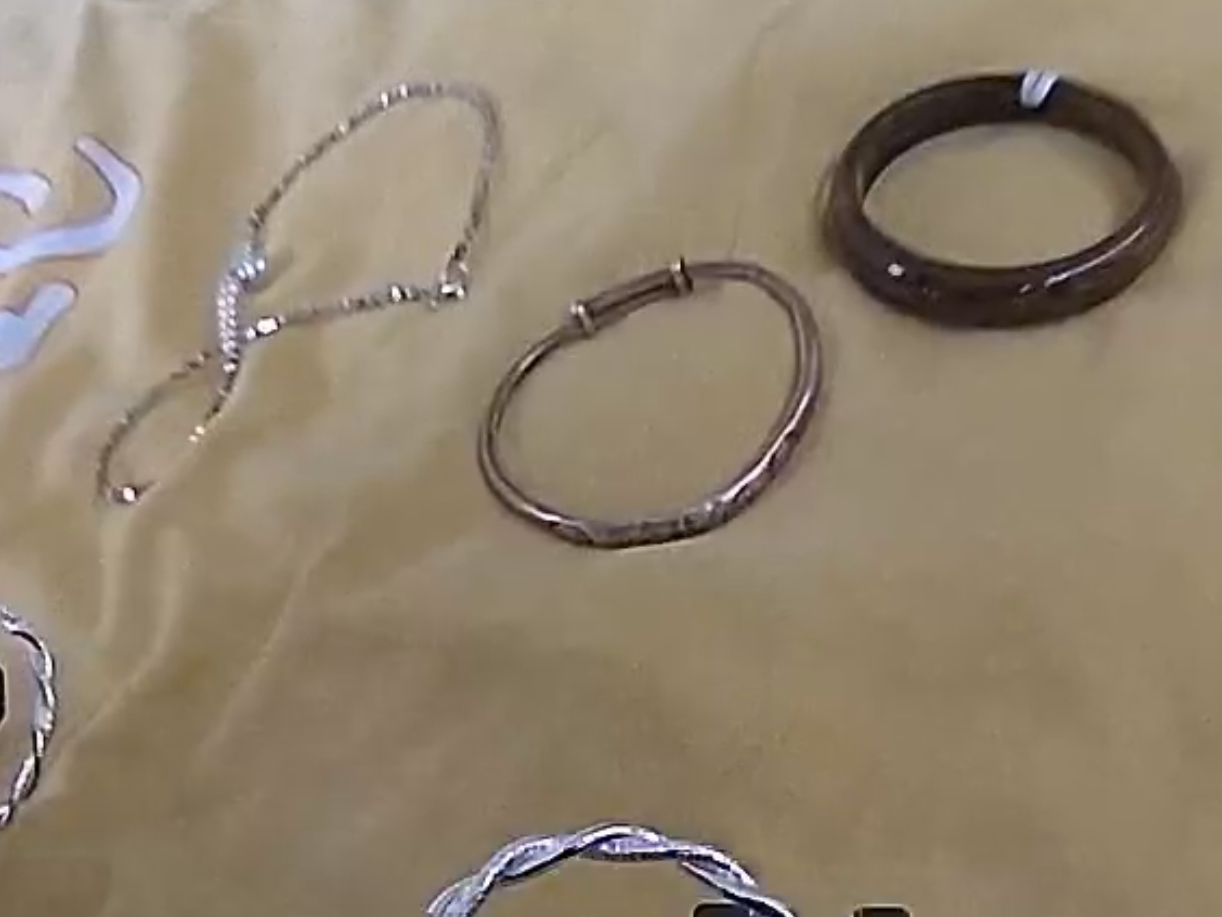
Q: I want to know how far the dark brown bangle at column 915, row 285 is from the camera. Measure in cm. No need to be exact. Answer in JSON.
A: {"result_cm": 26}
